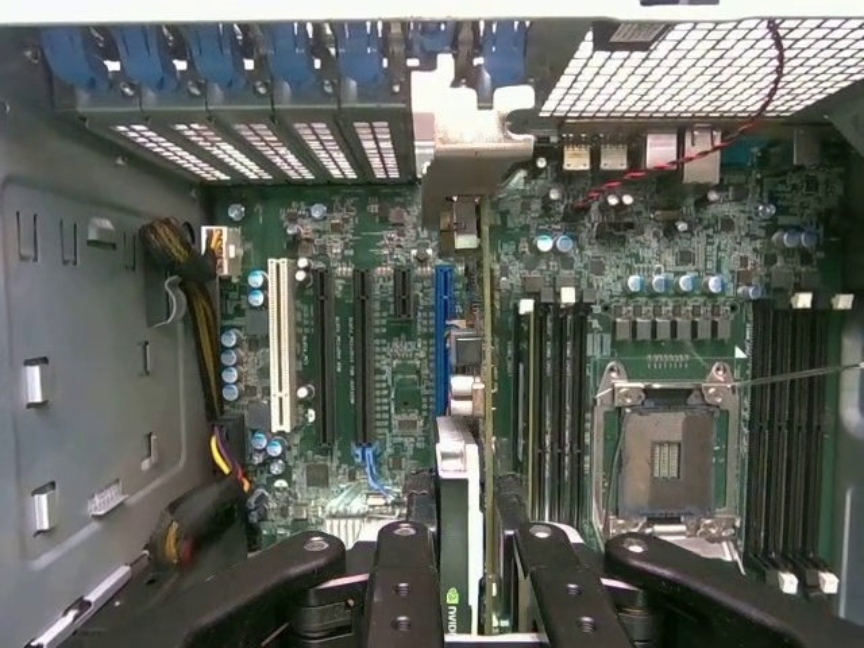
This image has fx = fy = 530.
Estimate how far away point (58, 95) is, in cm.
16.0
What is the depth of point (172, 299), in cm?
23.0
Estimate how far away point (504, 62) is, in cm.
14.9
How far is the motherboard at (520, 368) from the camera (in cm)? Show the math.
Physical size ≈ 31.7 cm
Edges: (223, 384), (836, 351)
Size in pixels = √((836 − 223)² + (384 − 351)²) = 614 px
Distance = focal length × physical size ÷ size in pixels = 530 × 31.7 ÷ 614 = 27.4 cm
